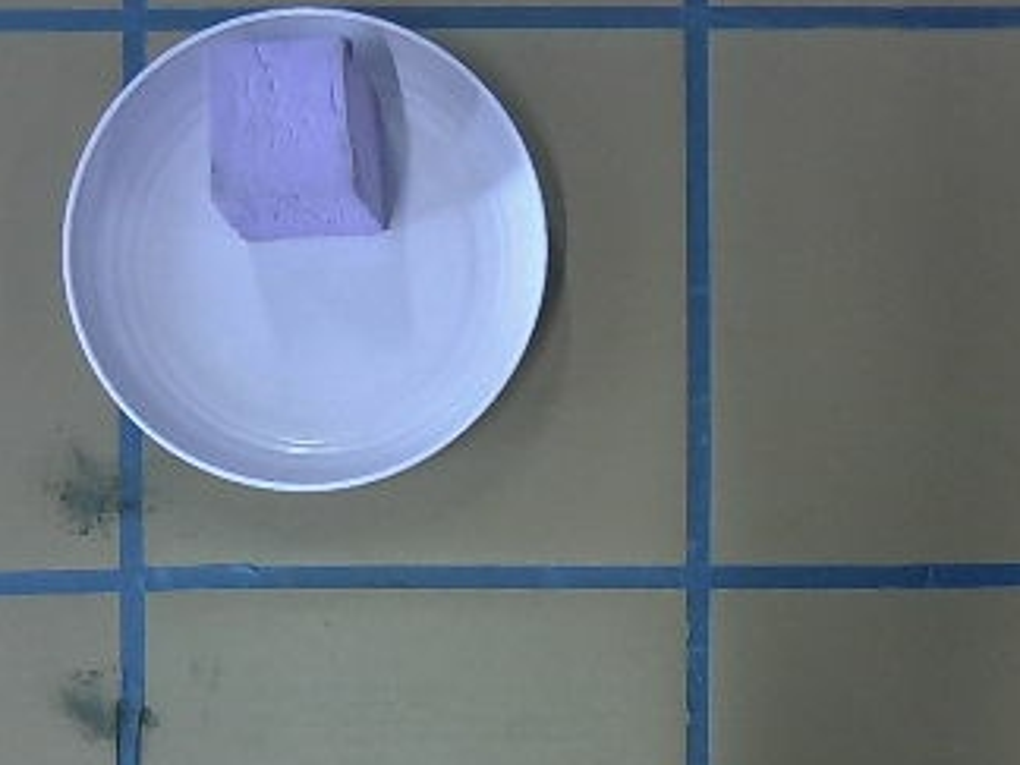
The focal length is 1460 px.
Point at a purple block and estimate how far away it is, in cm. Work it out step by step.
Location: (297, 140)
Edge pixels: (291, 39), (300, 234)
Size in pixels = sqrt((300 - 291)^2 + (234 - 39)^2) = 195 px
Actual size ≈ 7.4 cm
Distance = focal length * actual size / size in pixels = 1460 * 7.4 / 195 = 55.4 cm
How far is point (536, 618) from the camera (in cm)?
62.0
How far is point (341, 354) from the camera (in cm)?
61.8
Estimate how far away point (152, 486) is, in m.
0.62
